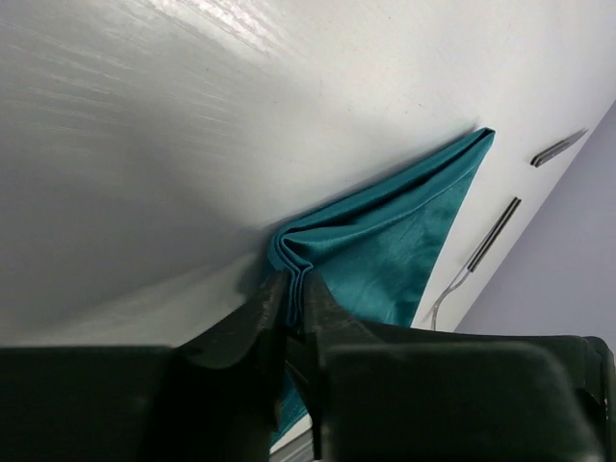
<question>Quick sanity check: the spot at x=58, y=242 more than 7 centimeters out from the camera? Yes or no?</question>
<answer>yes</answer>
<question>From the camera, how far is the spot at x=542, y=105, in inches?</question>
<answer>13.8 inches</answer>
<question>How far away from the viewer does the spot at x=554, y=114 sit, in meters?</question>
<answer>0.401 meters</answer>
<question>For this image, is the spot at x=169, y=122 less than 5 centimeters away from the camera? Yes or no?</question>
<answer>no</answer>
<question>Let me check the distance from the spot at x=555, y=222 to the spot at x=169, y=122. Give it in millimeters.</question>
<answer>824 millimeters</answer>
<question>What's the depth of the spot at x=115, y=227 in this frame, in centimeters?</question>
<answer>10.8 centimeters</answer>
